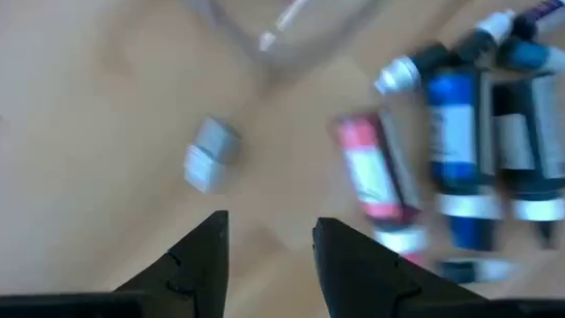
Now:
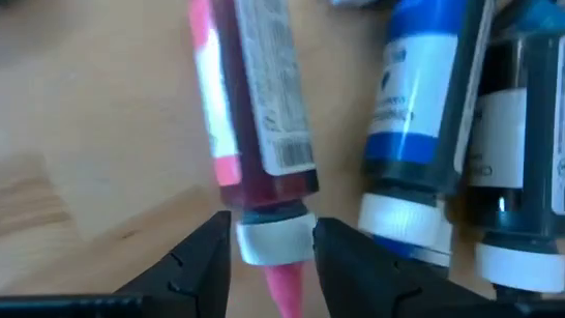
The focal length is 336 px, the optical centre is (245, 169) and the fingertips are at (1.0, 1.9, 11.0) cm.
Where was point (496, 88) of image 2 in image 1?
[504, 113]
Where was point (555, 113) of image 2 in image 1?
[541, 124]
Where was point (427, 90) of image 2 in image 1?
[460, 138]
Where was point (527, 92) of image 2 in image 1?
[521, 115]
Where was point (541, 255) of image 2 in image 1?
[548, 201]
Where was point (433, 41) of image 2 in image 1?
[457, 110]
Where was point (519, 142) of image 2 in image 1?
[523, 143]
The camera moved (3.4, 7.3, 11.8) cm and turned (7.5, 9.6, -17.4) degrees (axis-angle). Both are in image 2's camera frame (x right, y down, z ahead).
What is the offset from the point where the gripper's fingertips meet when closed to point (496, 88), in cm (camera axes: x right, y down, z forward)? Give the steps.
Match in image 1: (504, 113)
Lens distortion: small
Without the rotation = (504, 113) rotated by (-7.5, -9.6, 17.4) degrees = (423, 224)
Parallax in y = 224 - 88 = 136 px
Pixels from centre = 224 - 169 = 55 px
Depth = (focal length * move down - pixels from centre * move ahead) / parallax = (336 * 7.3 - 55 * 11.8) / 136 = (2452.8 - 649) / 136 = 1803.8 / 136 = 13.3 cm
Right of the camera = (x - centre x) * depth / focal length = (496 - 245) * 13.3 / 336 = 9.9 cm
Down from the camera = (y - centre y) * depth / focal length = (88 - 169) * 13.3 / 336 = -3.2 cm
From the fingertips = (right, down, depth) - fingertips = (9.9, -3.2, 13.3) - (1.0, 1.9, 11.0) = (8.9, -5.1, 2.3) cm
Between the fingers? no
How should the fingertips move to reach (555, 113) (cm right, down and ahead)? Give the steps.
Match in image 1: (541, 124)
Lens distortion: small
Without the rotation = (541, 124) rotated by (-7.5, -9.6, 17.4) degrees = (449, 243)
Parallax in y = 243 - 113 = 130 px
Pixels from centre = 243 - 169 = 74 px
Depth = (focal length * move down - pixels from centre * move ahead) / parallax = (336 * 7.3 - 74 * 11.8) / 130 = (2452.8 - 873.2) / 130 = 1579.6 / 130 = 12.2 cm
Right of the camera ~ 11.4 cm
Down from the camera ~ -2.1 cm
From the fingertips = (right, down, depth) - fingertips = (11.4, -2.1, 12.2) - (1.0, 1.9, 11.0) = (10.4, -4.0, 1.2) cm
Between the fingers? no
